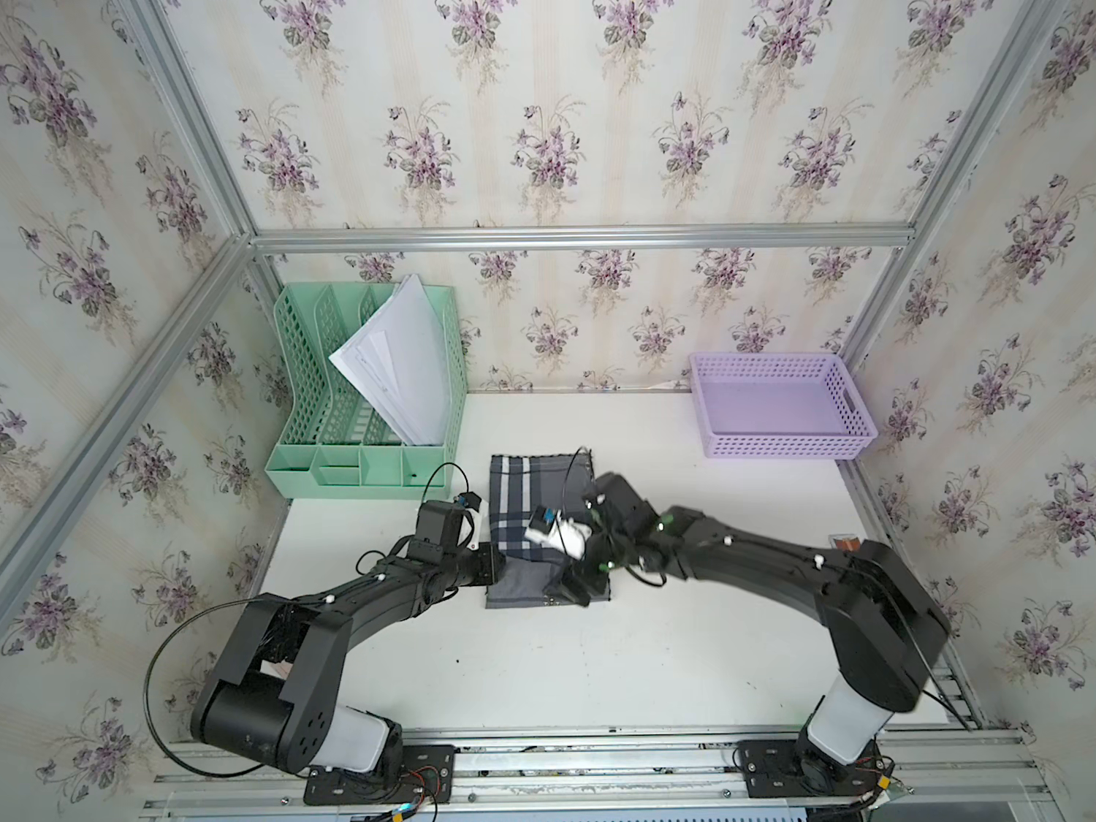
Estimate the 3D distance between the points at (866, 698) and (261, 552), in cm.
100.3
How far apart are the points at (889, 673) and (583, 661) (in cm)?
49.9
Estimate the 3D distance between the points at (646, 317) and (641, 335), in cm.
4.4
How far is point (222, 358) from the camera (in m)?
0.918
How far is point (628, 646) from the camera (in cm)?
87.2
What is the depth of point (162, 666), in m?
0.404
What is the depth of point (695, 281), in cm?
107.6
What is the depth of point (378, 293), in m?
1.054
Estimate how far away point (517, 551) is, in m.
0.959
